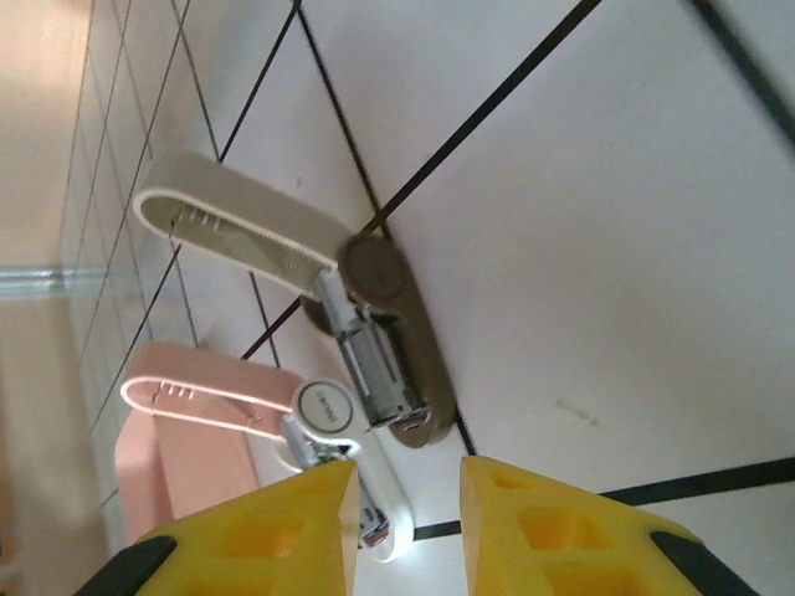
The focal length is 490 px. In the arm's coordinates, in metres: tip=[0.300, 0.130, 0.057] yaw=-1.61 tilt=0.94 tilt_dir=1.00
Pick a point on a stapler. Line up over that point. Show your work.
Stapler: at (354, 284)
Going straight down, the gripper lands at: (549, 432)
Offset right in the image ≈ -0.046 m
Offset up in the image ≈ 0.037 m
Image right, in the arm's axes = (cos(yaw), sin(yaw)) = (cos(-1.61), sin(-1.61)) = (-0.039, -0.999)
Image up, in the arm's axes = (-sin(yaw), cos(yaw)) = (0.999, -0.039)
Move = offset right × image right + offset up × image up = -0.046 × (-0.039, -0.999) + 0.037 × (0.999, -0.039) = (0.039, 0.045) m
New position = tip + move = (0.300, 0.130) + (0.039, 0.045) = (0.339, 0.175) m
Length of the move = √(0.039² + 0.045²) = 0.060 m
Already lined up (within 0.02 m)? 0.060 ≥ 0.02, so no
